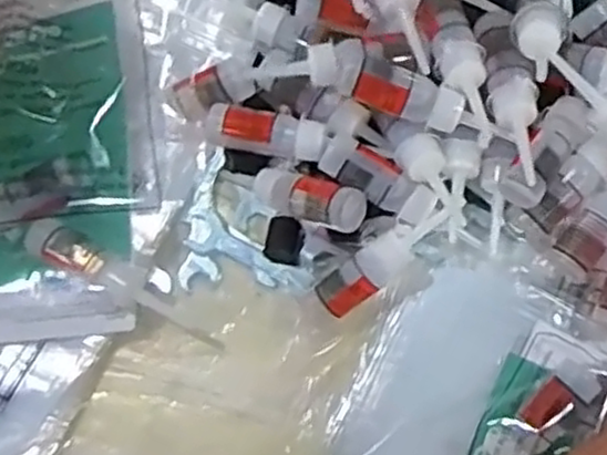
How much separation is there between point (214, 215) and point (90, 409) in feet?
0.450

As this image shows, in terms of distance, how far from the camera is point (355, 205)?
44.6cm

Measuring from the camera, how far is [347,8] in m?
0.465

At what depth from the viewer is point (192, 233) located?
0.504 metres

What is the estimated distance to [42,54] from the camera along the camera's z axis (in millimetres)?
519

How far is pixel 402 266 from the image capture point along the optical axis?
0.454 meters

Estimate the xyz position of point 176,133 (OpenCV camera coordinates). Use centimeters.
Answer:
(-7.5, -5.6, 48.5)

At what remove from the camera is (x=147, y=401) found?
1.600 ft

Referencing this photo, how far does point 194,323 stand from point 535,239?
0.214 meters

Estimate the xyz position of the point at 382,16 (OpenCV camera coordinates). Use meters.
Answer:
(0.046, -0.123, 0.456)

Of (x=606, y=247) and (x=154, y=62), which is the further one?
(x=154, y=62)

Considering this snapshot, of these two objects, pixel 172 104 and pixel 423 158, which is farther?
pixel 172 104

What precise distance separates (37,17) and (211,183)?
0.149 meters

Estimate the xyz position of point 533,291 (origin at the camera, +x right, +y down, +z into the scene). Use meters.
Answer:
(0.139, 0.039, 0.463)

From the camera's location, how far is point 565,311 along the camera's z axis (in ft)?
1.496

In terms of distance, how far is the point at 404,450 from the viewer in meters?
0.453

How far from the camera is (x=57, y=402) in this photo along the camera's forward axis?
0.480m

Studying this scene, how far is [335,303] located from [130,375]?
0.134m

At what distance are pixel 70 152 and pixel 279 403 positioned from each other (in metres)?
0.188

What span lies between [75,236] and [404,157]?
7.81 inches

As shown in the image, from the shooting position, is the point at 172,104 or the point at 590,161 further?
the point at 172,104
